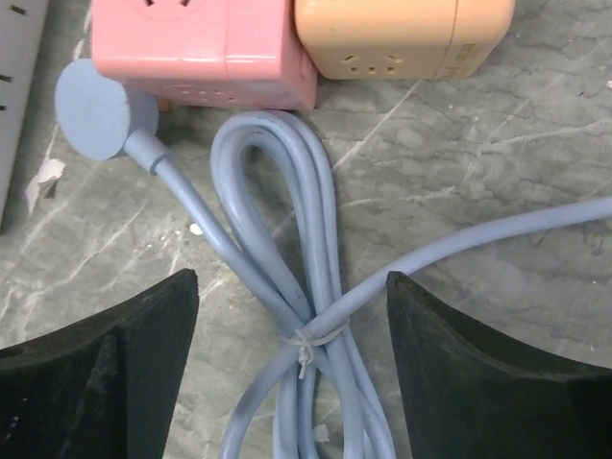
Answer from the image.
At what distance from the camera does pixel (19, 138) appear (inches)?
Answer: Approximately 7.9 in
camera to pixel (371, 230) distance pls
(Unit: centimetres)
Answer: Approximately 17.2 cm
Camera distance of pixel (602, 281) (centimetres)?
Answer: Approximately 15.7 cm
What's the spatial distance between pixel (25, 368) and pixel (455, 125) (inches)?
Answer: Approximately 6.1 in
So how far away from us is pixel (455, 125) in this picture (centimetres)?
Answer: Approximately 16.1 cm
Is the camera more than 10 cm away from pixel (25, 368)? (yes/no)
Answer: No
